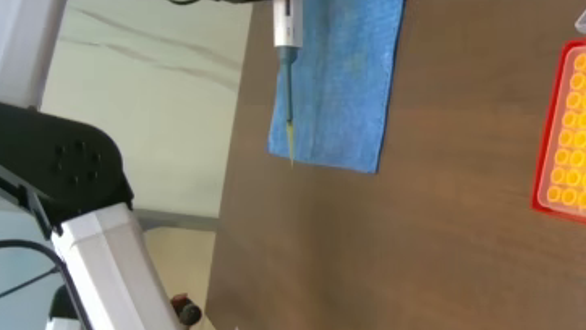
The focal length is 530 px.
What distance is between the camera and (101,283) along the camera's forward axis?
41.3cm

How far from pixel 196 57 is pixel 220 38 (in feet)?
0.339

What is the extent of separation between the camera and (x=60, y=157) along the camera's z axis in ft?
1.364

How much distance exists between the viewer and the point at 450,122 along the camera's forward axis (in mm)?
413

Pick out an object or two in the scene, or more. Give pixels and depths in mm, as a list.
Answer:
- pipette (282,23): 623 mm

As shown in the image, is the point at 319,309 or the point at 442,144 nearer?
the point at 442,144

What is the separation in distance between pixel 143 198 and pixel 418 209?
1.492 metres

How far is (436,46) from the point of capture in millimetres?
448

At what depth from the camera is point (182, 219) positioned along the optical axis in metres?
1.852

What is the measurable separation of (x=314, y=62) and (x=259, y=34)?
0.251 meters

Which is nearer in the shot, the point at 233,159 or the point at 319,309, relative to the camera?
the point at 319,309

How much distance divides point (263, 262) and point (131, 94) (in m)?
1.156

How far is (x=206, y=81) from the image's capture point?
1.825 metres

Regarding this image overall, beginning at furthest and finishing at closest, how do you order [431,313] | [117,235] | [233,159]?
[233,159]
[117,235]
[431,313]

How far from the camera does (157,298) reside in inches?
16.91

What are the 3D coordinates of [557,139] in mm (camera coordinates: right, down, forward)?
(128, -13, 244)

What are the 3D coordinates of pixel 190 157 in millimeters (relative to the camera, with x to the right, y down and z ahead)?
(-335, -20, 1840)

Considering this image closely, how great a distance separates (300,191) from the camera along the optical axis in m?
0.658
